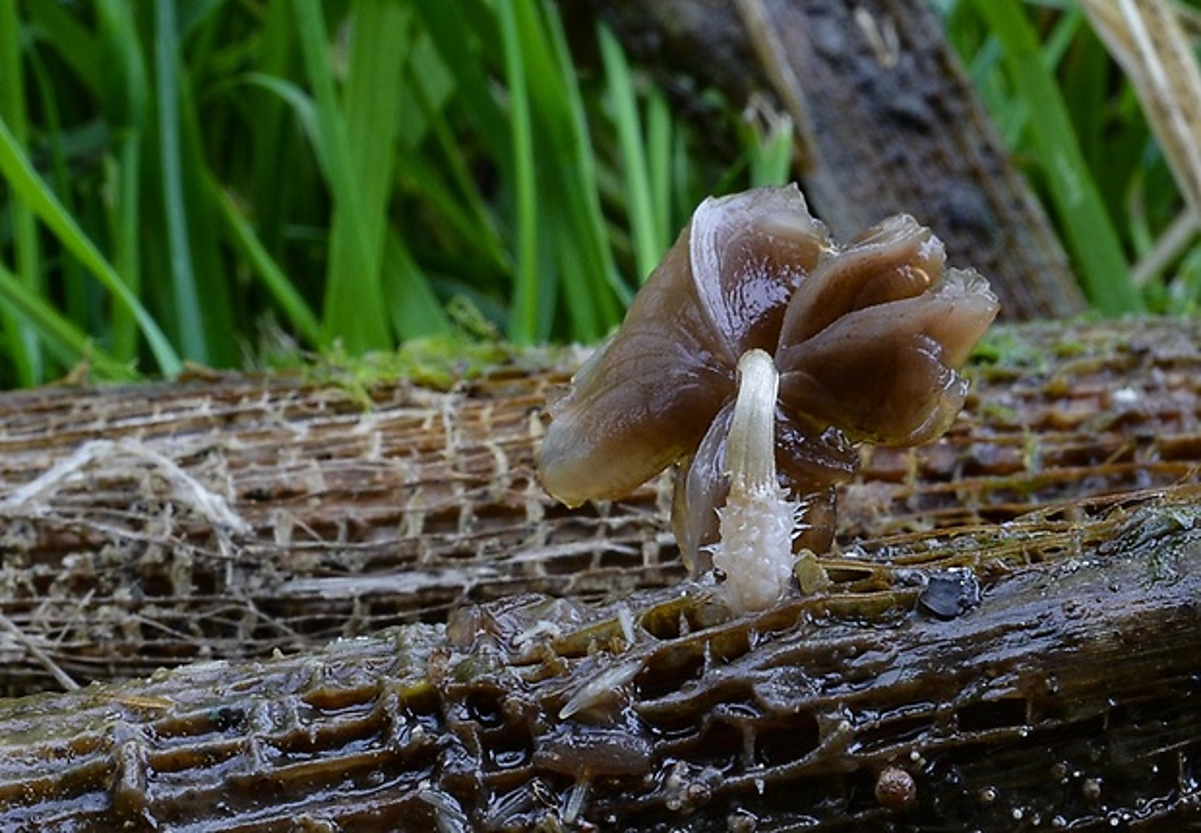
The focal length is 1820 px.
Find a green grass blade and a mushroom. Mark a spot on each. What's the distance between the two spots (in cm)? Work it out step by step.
Green grass blade: at (632, 155), depth ≈ 15.4 cm
Mushroom: at (768, 380), depth ≈ 7.5 cm
Gap in the image plane ≈ 2.1 cm
Depth gap = 15.4 - 7.5 = 7.9 cm
Total distance = √(gap in the image plane² + depth gap²) = √(2.1² + 7.9²) = 8.2 cm
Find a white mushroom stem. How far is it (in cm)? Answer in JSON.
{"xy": [756, 496], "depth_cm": 7.4}
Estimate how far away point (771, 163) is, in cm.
14.8
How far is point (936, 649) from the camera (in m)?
0.071
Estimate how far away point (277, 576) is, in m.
0.100
